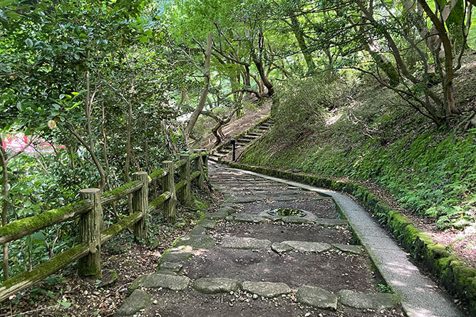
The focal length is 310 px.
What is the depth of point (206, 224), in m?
4.941
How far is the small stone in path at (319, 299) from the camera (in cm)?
273.4
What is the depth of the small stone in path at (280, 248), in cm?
390.2
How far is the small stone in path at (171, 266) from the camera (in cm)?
335.2
